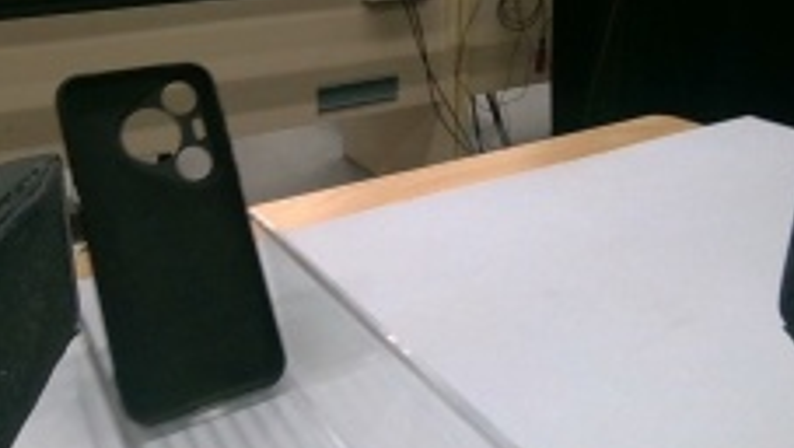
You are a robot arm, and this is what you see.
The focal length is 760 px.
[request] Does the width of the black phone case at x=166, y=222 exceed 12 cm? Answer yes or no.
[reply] no
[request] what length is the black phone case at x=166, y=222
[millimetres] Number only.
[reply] 165
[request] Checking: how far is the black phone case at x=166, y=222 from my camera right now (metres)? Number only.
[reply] 0.364
